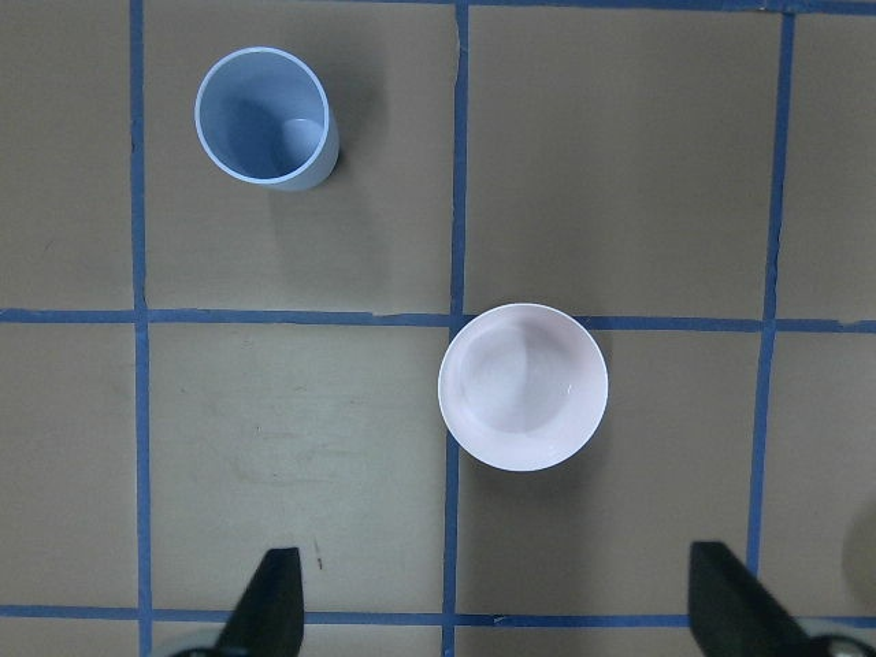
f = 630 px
The horizontal offset in the image from the tool tip to the pale pink bowl located at (523, 386) is 49 mm right.
Ignoring sideways offset, the pale pink bowl located at (523, 386) is ahead of the fingertips along the tool axis by 334 mm.
